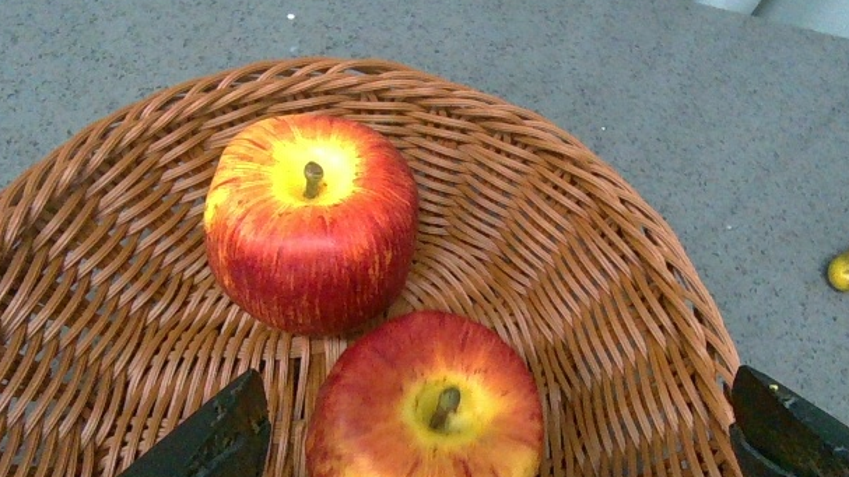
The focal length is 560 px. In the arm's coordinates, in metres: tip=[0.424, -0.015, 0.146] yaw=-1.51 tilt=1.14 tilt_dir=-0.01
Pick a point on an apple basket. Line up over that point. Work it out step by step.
Apple basket: pixel (118, 330)
Where the gripper would land: (437, 453)
Offset right in the image: about -0.106 m
Offset up in the image: about 0.049 m
Image right, in the arm's axes = (cos(yaw), sin(yaw)) = (cos(-1.51), sin(-1.51)) = (0.061, -0.998)
Image up, in the arm's axes = (-sin(yaw), cos(yaw)) = (0.998, 0.061)
Move = offset right * image right + offset up * image up = -0.106 * (0.061, -0.998) + 0.049 * (0.998, 0.061) = (0.042, 0.109) m
New position = tip + move = (0.424, -0.015) + (0.042, 0.109) = (0.466, 0.094) m
Distance to move = sqrt(0.042^2 + 0.109^2) = 0.117 m
Lined up before the move (within 0.02 m)? 0.117 >= 0.02, so no
